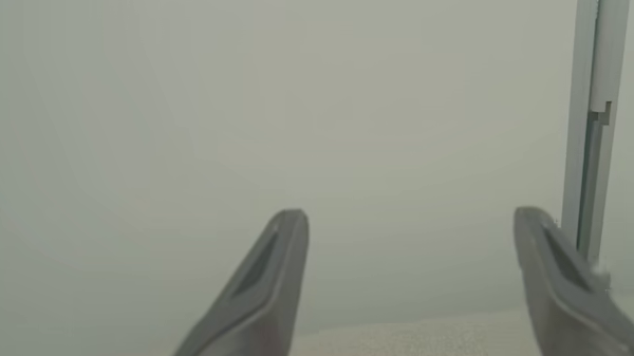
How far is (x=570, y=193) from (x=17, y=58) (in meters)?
0.73

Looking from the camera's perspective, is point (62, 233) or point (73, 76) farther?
point (62, 233)

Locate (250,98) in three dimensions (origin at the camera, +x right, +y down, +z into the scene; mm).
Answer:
(-78, -98, 673)

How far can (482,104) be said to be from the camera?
0.67m

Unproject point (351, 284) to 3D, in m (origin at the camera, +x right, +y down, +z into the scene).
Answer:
(0.050, 0.154, 0.749)

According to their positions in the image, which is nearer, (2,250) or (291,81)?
(291,81)

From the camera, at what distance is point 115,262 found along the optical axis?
736 millimetres

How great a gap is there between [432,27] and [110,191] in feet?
1.49

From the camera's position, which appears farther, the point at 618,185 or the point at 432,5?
the point at 618,185

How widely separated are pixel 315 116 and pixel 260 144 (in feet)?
0.26

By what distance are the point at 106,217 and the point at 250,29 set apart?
0.30 meters

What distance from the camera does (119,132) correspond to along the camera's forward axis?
0.69 meters

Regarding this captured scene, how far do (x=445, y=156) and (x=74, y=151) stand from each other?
18.23 inches

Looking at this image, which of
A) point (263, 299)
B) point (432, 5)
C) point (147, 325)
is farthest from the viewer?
point (147, 325)

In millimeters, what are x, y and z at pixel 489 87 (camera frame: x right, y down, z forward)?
(229, -122, 664)

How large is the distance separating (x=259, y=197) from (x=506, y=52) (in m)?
0.38

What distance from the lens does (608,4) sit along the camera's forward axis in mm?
635

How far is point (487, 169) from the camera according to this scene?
0.70 m

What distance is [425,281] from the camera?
2.460 ft

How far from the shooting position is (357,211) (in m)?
0.72

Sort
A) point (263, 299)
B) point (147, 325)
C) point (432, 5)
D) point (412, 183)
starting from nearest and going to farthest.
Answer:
1. point (263, 299)
2. point (432, 5)
3. point (412, 183)
4. point (147, 325)

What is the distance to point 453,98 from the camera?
67.0 cm

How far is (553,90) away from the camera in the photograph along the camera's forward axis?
0.66m
